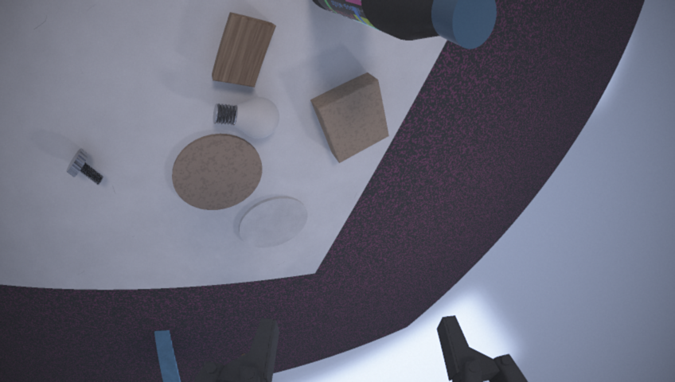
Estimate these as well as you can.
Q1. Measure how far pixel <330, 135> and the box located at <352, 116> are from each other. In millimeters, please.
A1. 27

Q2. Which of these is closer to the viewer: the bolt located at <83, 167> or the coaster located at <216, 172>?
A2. bolt

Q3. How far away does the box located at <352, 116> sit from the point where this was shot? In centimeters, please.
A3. 26.2

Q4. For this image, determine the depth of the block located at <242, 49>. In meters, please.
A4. 0.179

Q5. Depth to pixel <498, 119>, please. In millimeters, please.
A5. 1726

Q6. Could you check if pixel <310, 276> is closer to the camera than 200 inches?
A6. Yep

